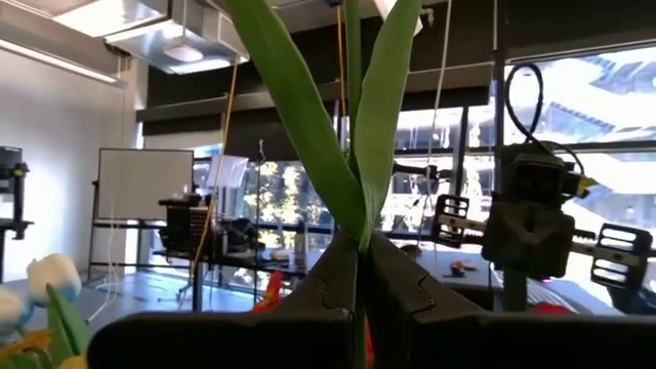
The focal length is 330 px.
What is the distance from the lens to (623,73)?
294.1cm

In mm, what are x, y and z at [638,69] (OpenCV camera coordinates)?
(2711, -1048, 2905)

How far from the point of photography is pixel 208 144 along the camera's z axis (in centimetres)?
416.3

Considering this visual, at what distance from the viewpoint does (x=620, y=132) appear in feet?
9.668

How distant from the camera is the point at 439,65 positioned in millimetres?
3241

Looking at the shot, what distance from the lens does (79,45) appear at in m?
3.871

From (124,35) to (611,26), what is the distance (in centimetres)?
462.0

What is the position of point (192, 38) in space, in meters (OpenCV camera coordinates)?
(-1.383, -1.488, 3.283)

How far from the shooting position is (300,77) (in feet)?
0.333

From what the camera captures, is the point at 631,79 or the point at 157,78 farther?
the point at 157,78

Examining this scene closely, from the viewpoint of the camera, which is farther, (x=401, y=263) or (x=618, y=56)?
(x=618, y=56)

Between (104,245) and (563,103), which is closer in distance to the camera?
(563,103)

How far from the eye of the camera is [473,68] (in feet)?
10.440

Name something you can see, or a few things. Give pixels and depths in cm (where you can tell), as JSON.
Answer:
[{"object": "pink-budded stem", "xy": [354, 123]}, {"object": "whiteboard", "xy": [145, 190], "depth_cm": 382.5}]

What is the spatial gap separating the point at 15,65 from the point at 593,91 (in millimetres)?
5751

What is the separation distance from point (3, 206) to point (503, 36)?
14.620ft

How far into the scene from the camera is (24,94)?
11.506ft

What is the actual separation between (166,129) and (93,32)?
1.311 meters
